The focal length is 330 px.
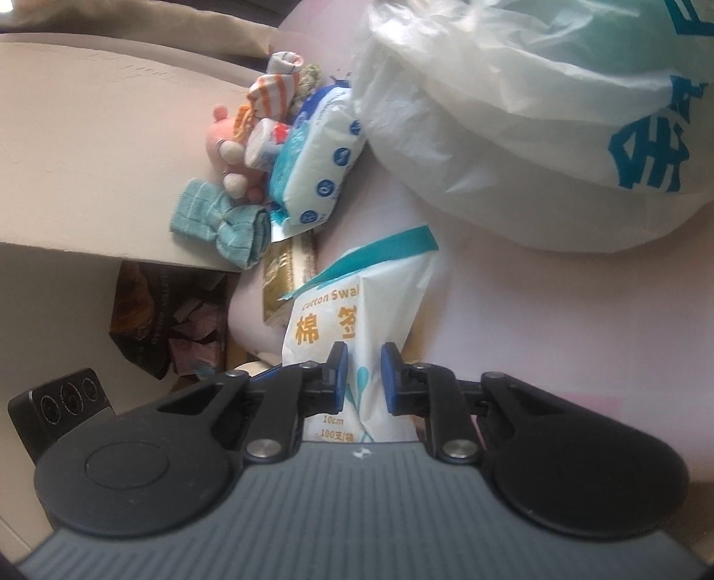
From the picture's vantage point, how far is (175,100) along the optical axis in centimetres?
41.0

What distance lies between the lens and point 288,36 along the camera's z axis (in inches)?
18.58

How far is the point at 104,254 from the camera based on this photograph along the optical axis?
363 mm

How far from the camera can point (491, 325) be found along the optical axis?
0.571 ft

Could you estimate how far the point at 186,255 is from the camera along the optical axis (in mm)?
446

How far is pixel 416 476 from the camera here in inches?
1.91

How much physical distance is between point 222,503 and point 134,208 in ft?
1.59

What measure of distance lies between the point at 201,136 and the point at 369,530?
1.803 ft

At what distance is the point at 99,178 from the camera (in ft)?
1.14

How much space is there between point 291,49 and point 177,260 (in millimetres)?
389

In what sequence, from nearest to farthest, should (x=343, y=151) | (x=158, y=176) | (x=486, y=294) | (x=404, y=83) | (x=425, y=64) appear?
1. (x=425, y=64)
2. (x=404, y=83)
3. (x=486, y=294)
4. (x=343, y=151)
5. (x=158, y=176)

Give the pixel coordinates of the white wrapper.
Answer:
(357, 312)

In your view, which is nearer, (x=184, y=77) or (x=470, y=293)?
(x=470, y=293)

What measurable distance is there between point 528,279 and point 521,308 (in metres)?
0.01

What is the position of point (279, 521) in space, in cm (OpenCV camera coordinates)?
(-1.2, 3.5, 3.8)

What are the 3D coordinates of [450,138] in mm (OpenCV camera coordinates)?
(34, -57, 122)

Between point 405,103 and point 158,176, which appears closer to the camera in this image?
point 405,103

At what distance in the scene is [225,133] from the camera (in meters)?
0.40
